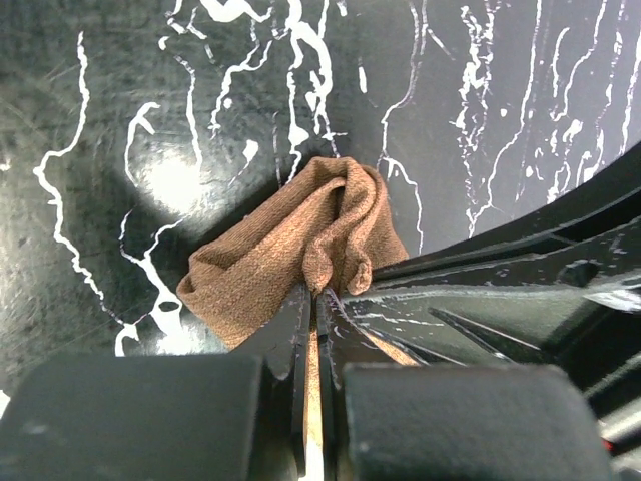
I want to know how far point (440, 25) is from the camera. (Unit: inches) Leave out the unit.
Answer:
7.2
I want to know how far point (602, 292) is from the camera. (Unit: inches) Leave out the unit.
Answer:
3.7
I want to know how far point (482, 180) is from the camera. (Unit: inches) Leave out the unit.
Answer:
8.9
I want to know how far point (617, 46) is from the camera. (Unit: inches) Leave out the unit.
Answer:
10.7
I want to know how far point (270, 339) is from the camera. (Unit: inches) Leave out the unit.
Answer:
3.6
